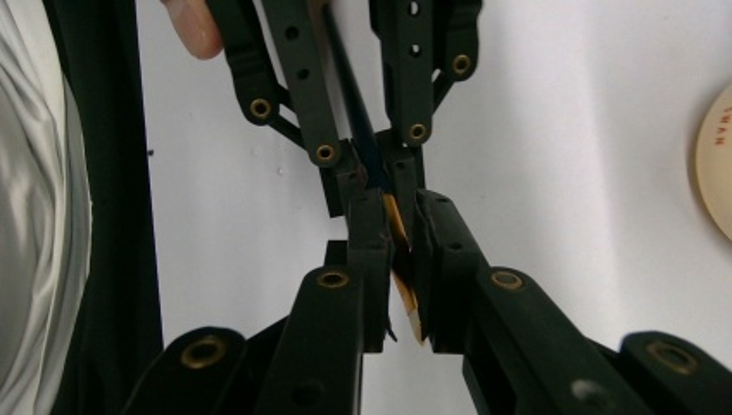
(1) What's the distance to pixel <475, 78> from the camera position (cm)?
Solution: around 18.0 centimetres
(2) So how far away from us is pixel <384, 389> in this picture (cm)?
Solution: around 16.4 centimetres
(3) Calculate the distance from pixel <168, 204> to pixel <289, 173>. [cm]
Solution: around 5.5 centimetres
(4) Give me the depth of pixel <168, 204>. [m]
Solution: around 0.166 metres
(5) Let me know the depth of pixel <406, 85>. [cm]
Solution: around 10.9 centimetres
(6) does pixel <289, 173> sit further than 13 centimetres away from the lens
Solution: yes
